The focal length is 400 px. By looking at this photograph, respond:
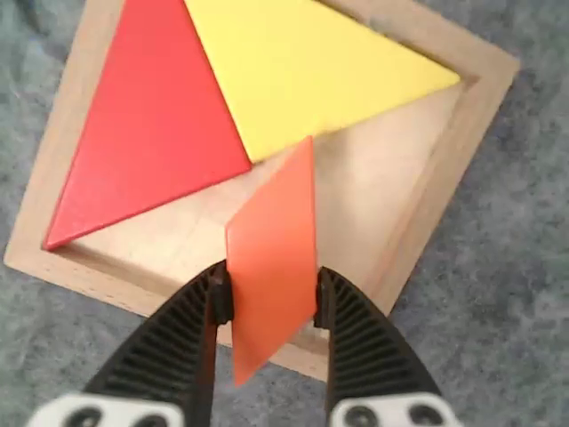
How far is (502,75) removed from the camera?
0.124 m

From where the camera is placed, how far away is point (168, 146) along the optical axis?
0.121m

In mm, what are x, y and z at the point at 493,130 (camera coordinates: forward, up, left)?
(136, 26, -71)

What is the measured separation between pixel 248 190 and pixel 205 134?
0.023 m

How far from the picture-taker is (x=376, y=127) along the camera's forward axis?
130 mm

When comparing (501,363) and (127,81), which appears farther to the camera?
(501,363)

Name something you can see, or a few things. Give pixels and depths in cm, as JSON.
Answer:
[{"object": "square wooden tray", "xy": [462, 133], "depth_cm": 12.7}, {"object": "orange parallelogram", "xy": [271, 258], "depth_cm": 11.7}, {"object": "red triangle", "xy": [147, 124], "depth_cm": 12.0}, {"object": "yellow triangle", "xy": [302, 62], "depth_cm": 12.0}]

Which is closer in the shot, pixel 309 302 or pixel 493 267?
pixel 309 302

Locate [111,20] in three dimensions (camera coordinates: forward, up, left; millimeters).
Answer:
(114, 53, 48)

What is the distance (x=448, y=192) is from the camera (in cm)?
13.0

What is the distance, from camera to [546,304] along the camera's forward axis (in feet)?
0.486

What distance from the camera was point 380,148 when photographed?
0.433ft

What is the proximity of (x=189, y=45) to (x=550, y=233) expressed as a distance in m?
0.137

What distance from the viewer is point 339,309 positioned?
0.345ft

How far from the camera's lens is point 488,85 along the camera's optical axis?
12.4 centimetres

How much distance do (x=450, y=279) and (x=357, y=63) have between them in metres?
0.082

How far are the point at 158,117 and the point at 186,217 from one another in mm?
32
